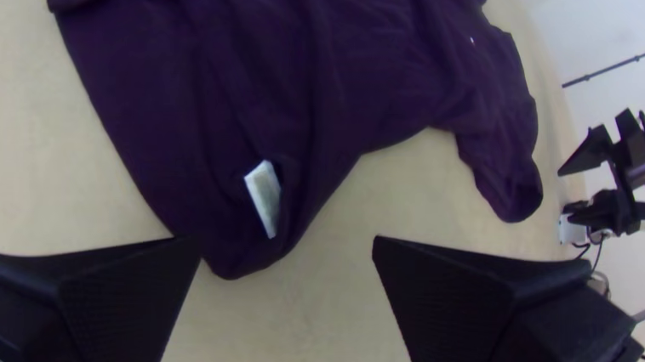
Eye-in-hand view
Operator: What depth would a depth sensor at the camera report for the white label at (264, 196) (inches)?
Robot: 6.7 in.
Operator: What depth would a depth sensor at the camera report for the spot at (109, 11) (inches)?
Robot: 5.2 in.
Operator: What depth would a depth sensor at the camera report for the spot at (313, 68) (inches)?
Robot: 7.5 in.
